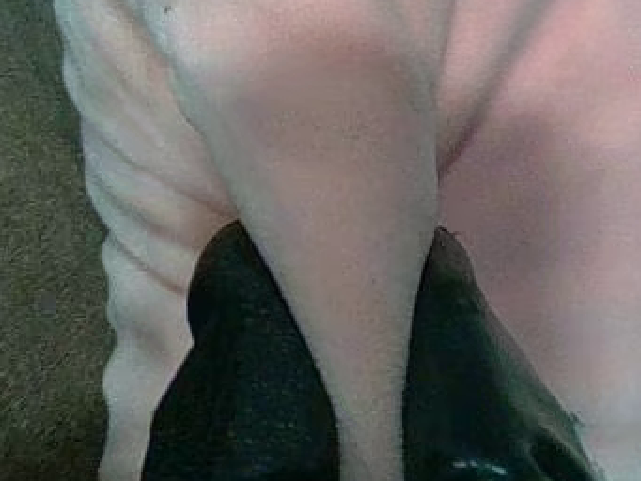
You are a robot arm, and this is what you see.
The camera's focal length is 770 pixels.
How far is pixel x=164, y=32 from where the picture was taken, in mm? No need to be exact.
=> 76
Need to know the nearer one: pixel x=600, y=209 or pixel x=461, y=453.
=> pixel x=461, y=453
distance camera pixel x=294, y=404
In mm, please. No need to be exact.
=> 63
